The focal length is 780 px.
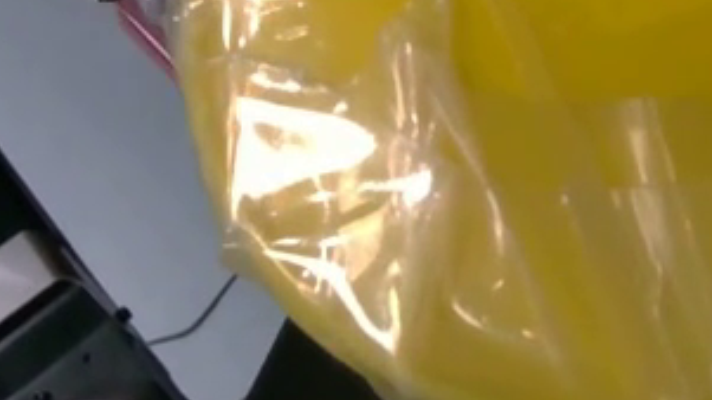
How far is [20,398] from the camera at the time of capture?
52.2 centimetres

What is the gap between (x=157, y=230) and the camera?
1526 millimetres

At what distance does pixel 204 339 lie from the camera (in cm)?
140.7

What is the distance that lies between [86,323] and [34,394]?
0.05 metres

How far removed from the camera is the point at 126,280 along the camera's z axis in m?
1.51

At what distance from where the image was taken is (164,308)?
1.46 m

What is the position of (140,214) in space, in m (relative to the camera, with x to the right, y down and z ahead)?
(-0.400, 0.023, 1.554)

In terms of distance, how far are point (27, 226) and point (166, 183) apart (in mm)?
1017

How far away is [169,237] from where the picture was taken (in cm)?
151.1

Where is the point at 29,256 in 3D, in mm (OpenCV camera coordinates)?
(-207, 35, 539)

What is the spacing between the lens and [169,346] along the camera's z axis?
1.43 meters

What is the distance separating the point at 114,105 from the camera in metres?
1.68
